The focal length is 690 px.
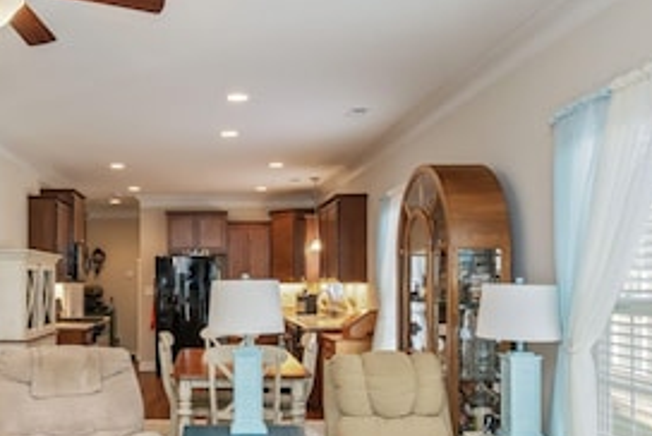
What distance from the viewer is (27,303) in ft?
18.2

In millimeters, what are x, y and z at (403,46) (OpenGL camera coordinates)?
(394, 940, -4162)

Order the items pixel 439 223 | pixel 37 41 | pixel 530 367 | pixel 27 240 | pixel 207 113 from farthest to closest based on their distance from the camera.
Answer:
1. pixel 27 240
2. pixel 207 113
3. pixel 439 223
4. pixel 530 367
5. pixel 37 41

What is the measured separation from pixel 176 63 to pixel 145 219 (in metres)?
6.35

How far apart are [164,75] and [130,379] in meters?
1.98

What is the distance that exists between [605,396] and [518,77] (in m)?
1.81

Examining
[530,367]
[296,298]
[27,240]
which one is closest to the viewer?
[530,367]

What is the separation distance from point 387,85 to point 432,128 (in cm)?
86

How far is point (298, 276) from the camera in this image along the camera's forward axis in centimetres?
930

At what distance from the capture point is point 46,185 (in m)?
8.24

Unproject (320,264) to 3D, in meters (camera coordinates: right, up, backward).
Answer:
(-0.12, -0.59, -8.56)

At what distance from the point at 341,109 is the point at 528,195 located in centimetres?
192

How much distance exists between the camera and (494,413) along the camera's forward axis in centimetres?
398

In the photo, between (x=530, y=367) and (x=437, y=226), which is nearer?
(x=530, y=367)

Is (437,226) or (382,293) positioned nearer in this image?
(437,226)

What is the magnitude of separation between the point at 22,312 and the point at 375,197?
149 inches

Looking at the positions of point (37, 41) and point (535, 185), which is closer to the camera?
point (37, 41)

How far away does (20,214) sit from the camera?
22.5 feet

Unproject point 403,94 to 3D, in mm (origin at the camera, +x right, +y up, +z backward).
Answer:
(503, 852, -5239)

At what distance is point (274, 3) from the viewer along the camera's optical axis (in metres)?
3.38

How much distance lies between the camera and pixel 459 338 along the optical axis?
4133 millimetres

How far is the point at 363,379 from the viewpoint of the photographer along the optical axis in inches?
138

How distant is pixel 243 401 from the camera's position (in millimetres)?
3337
